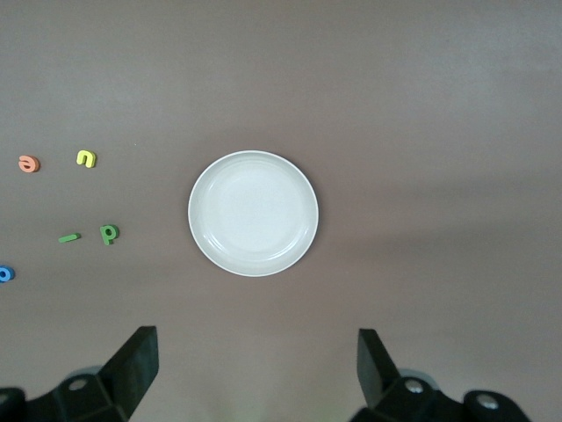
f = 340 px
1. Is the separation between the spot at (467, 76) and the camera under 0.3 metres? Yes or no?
No
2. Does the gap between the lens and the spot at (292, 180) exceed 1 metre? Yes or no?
No
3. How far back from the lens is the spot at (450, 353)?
0.595 metres
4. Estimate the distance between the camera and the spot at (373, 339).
0.133 metres
